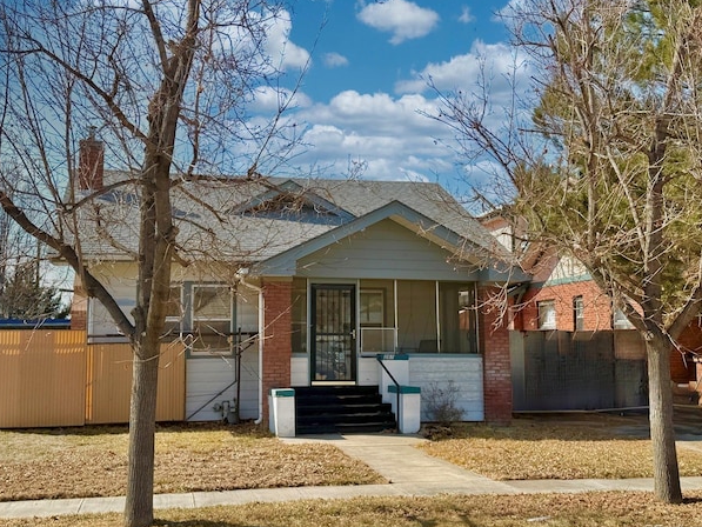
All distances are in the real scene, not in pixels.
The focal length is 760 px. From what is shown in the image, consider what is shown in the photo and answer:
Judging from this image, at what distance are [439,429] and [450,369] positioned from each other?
196 centimetres

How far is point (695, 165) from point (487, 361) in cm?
961

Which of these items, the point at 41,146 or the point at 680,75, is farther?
the point at 680,75

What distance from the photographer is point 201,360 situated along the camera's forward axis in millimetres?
16568

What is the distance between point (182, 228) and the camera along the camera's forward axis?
1659 centimetres

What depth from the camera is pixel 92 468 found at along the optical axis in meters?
10.5

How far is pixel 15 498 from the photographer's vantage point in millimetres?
8801

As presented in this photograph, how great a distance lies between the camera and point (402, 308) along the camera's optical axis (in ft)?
56.4

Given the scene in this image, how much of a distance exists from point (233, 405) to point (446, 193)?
6.35 meters

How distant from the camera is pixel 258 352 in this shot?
16764 millimetres

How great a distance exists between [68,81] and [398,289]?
11.1 meters

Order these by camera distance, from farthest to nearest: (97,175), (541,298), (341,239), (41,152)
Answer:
(541,298) → (341,239) → (97,175) → (41,152)

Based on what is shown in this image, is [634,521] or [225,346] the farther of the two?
[225,346]

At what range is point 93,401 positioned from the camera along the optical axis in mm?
15540

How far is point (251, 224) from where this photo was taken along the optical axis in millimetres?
17412

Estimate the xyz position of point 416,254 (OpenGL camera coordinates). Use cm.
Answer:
(145, 19, -1686)

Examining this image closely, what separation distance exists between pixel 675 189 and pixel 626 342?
9472 mm

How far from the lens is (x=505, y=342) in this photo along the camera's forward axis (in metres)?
17.0

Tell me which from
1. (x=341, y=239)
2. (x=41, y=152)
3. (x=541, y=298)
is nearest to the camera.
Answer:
(x=41, y=152)

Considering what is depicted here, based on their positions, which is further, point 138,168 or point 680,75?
point 680,75

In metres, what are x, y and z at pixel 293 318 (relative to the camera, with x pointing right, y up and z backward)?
(-1.24, -1.18, -16.47)

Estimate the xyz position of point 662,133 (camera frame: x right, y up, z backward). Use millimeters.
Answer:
(3679, 1534, -9036)

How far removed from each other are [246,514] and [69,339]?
349 inches
